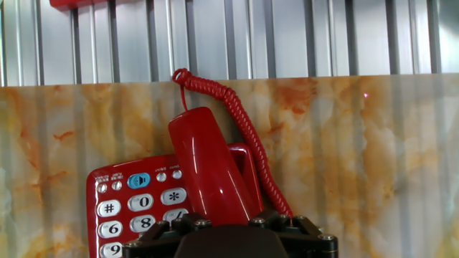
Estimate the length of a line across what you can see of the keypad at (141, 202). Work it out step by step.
Actual size ≈ 2.4 cm
Edges: (127, 205), (153, 200)
Apparent size = sqrt((153 - 127)^2 + (205 - 200)^2) = 26 px
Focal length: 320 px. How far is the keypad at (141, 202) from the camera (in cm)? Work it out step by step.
Distance = focal length * actual size / apparent size = 320 * 2.4 / 26 = 29.5 cm
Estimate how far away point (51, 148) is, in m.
0.34
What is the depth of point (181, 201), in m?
0.30
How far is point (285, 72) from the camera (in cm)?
32.9
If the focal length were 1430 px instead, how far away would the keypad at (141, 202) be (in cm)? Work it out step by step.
Distance = focal length * actual size / apparent size = 1430 * 2.4 / 26 = 132.0 cm
